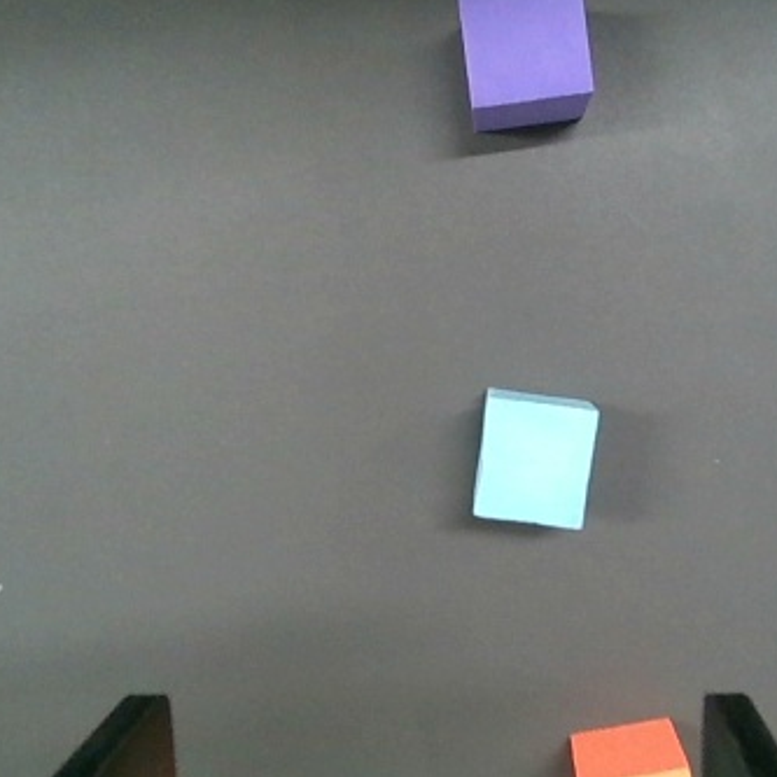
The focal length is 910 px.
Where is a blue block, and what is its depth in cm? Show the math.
Location: (537, 437)
Edge pixels: (527, 522), (543, 396)
Size in pixels = √((543 - 527)² + (522 - 396)²) = 127 px
Real size ≈ 6.9 cm
Distance from the camera = focal length · real size / size in pixels = 910 · 6.9 / 127 = 49.4 cm
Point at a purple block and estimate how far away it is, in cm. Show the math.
Location: (528, 59)
Edge pixels: (465, 58), (585, 43)
Size in pixels = √((585 - 465)² + (58 - 43)²) = 121 px
Real size ≈ 6.0 cm
Distance from the camera = focal length · real size / size in pixels = 910 · 6.0 / 121 = 45.1 cm
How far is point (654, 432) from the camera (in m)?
0.521
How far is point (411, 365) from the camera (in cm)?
52.1
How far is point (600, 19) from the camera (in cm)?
50.0
